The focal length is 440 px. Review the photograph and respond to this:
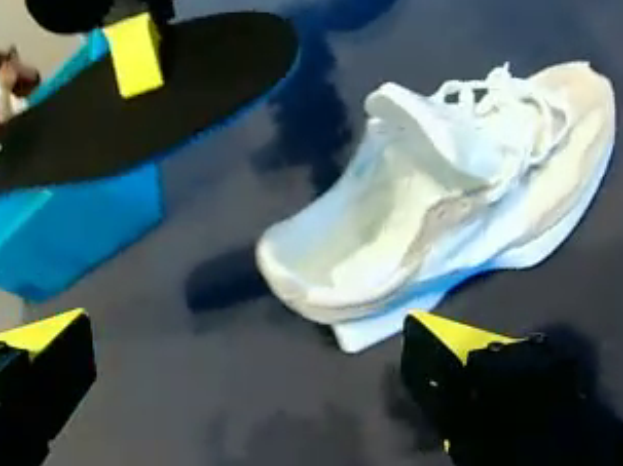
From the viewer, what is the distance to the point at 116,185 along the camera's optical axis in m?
0.472

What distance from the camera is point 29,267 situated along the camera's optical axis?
52.3cm

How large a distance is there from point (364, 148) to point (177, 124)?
13.5 centimetres

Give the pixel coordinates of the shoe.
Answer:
[447,187]

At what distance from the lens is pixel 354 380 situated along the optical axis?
33.0cm

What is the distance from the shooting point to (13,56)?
171.1cm

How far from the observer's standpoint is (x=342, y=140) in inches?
17.15

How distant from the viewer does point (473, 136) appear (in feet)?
0.710

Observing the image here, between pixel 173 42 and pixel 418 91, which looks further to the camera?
pixel 418 91

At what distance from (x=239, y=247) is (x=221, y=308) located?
67mm

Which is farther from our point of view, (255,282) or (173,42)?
(255,282)

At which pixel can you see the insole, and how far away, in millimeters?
(132,103), 190 millimeters

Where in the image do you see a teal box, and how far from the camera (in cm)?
[58, 237], 49.4 cm

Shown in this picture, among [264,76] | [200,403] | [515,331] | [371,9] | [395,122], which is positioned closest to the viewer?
[264,76]

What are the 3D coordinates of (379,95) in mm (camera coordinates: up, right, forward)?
(72, 37, 222)

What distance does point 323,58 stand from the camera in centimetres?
49.8

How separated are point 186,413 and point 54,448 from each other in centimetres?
24.7

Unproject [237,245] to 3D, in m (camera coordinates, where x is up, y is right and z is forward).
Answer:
(-0.014, -0.076, 0.450)

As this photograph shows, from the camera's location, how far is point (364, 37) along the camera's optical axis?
18.74 inches

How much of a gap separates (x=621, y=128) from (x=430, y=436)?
275mm
